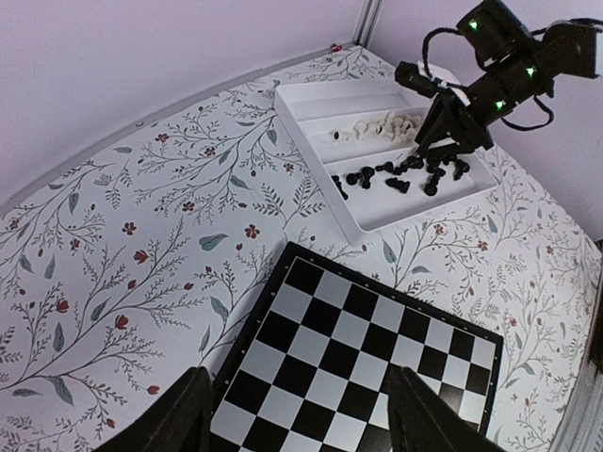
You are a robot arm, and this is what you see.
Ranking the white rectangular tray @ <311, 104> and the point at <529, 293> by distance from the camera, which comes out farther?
the white rectangular tray @ <311, 104>
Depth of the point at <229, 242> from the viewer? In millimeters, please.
342 millimeters
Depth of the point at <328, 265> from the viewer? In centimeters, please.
32.9 centimeters
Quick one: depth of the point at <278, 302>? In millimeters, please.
299 millimeters
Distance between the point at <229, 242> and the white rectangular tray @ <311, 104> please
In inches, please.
10.7 inches
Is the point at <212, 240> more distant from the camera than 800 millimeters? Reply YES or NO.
NO
